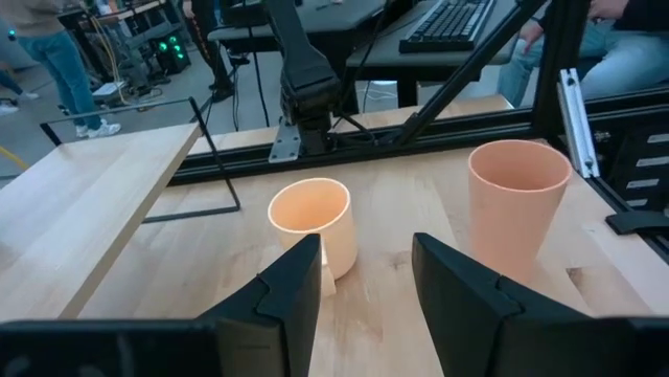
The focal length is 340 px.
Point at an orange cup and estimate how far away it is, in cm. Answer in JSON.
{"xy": [518, 169], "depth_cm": 30.9}
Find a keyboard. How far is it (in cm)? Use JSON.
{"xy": [446, 30], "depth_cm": 72.8}
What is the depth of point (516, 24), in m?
0.432
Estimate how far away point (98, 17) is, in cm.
358.7
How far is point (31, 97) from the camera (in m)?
4.545
